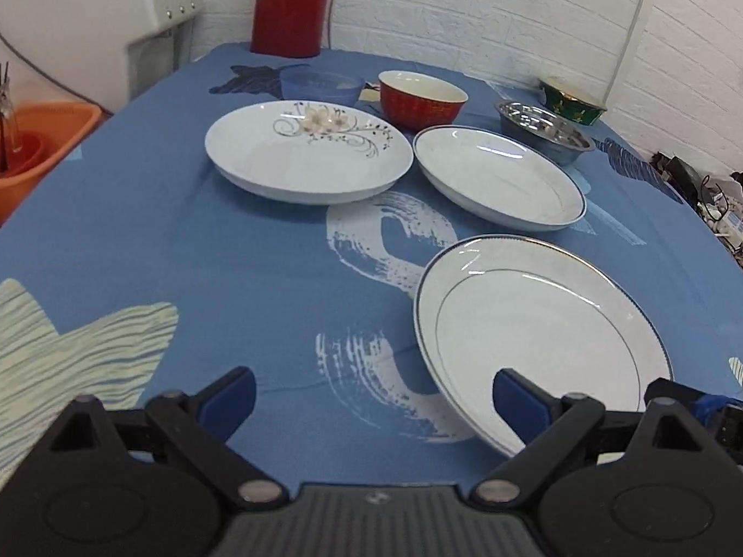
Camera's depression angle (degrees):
43
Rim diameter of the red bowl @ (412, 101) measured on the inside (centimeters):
10
